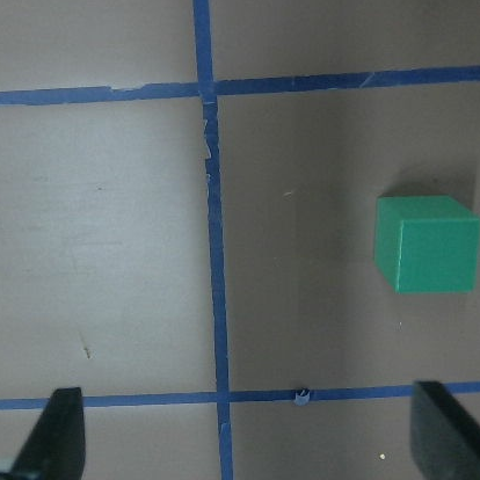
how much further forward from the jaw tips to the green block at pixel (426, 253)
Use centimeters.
17.3 centimeters ahead.
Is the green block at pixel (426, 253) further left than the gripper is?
Nope.
